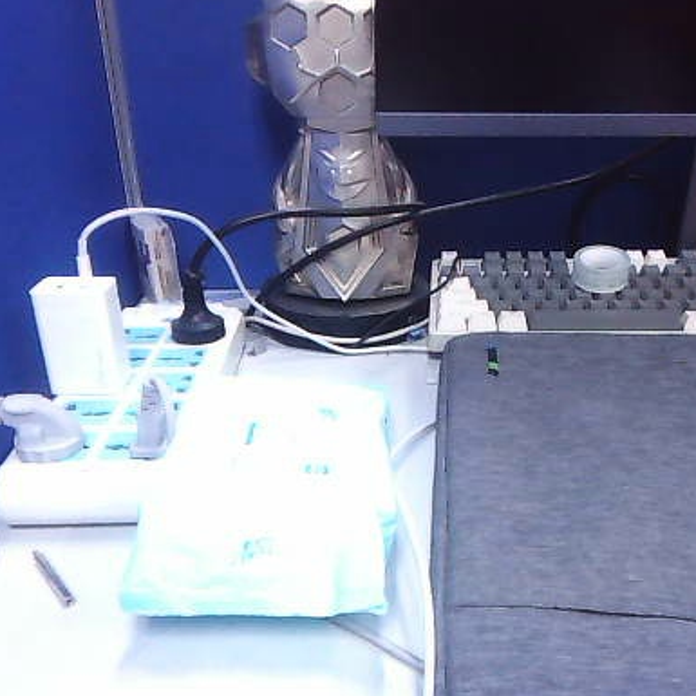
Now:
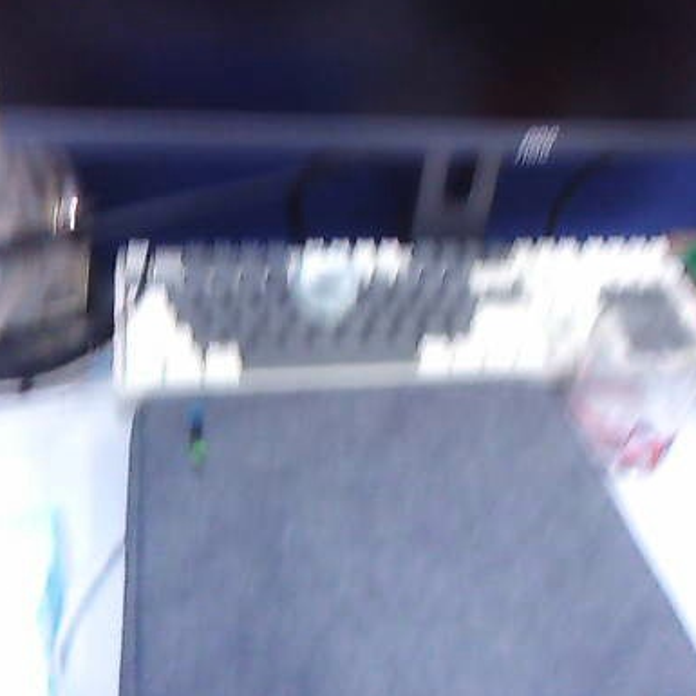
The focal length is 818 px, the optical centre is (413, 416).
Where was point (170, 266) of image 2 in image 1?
[473, 266]
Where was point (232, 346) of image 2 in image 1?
[519, 314]
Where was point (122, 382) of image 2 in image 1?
[434, 332]
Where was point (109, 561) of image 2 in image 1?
[424, 430]
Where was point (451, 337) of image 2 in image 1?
out of view
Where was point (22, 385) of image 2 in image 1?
[360, 343]
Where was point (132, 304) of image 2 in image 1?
[444, 287]
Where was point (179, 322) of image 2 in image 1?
[479, 299]
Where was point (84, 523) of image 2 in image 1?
[403, 417]
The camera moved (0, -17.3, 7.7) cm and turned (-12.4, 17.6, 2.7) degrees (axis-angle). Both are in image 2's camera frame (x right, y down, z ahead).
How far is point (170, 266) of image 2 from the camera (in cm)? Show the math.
Match in image 1: (473, 266)
Lens distortion: small
Without the rotation = (473, 266) rotated by (12.4, -17.6, -2.7) degrees = (200, 67)
Disparity in y = 67 - 266 = -199 px
Pixels from centre = 67 - 416 = -349 px
Depth = (focal length * move down - pixels from centre * move ahead) / disparity = (818 * (-17.3) - (-349) * 7.7) / (-199) = (-14151.4 - (-2687.3)) / (-199) = -11464.1 / (-199) = 57.6 cm
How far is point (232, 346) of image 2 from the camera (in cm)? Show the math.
Match in image 1: (519, 314)
Lens distortion: small
Without the rotation = (519, 314) rotated by (12.4, -17.6, -2.7) degrees = (254, 124)
Disparity in y = 124 - 346 = -222 px
Pixels from centre = 124 - 416 = -292 px
Depth = (focal length * move down - pixels from centre * move ahead) / disparity = (818 * (-17.3) - (-292) * 7.7) / (-222) = (-14151.4 - (-2248.4)) / (-222) = -11903 / (-222) = 53.6 cm
